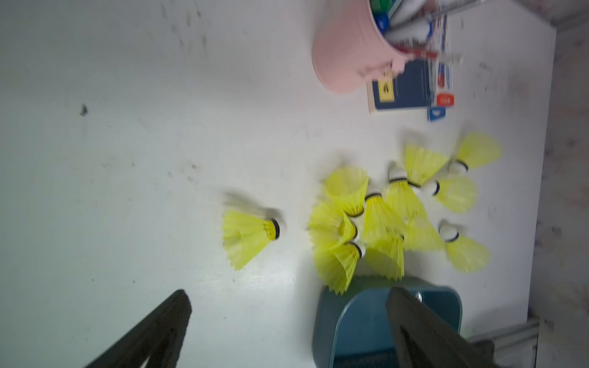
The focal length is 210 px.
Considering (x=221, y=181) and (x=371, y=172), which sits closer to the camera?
(x=221, y=181)

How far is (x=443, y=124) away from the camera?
1.282ft

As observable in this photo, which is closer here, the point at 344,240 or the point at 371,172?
the point at 344,240

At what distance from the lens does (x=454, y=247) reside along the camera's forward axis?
0.390 metres

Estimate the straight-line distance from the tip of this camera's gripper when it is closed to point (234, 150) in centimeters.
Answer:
20.3

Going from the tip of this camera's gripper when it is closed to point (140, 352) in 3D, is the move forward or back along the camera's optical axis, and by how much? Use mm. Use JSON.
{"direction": "back", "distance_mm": 29}

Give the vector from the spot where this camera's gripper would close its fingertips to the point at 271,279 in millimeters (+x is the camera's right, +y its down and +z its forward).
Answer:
(-28, 78, 194)

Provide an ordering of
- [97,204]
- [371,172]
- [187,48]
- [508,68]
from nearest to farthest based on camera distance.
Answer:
[97,204] < [187,48] < [371,172] < [508,68]

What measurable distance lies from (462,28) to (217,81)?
46.8cm

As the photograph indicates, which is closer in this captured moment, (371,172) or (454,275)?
(371,172)

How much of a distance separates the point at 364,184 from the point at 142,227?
0.907ft

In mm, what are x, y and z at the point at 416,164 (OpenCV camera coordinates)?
(205, -26, 337)

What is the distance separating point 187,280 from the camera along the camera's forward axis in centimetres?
25.3

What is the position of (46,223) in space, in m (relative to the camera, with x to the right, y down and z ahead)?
(-0.247, 0.040, 0.207)

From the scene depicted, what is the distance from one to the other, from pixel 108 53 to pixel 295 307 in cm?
37.0

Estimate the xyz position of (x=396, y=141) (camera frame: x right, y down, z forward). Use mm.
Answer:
(179, -64, 352)

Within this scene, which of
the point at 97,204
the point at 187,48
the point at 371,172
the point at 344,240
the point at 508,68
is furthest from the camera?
the point at 508,68

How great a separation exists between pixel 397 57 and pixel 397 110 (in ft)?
0.517

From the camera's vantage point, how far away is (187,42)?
24.1 centimetres

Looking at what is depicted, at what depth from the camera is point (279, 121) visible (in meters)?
0.282

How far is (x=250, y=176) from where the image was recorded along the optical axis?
27.2 centimetres

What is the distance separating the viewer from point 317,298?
0.315 m

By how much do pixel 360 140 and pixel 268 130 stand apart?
14.8 cm

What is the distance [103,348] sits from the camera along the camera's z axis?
0.752 ft

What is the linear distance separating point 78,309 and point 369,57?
0.396 m

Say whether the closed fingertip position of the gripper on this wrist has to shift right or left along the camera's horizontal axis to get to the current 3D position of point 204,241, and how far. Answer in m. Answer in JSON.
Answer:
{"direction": "left", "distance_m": 0.108}

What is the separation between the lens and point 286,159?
0.287 metres
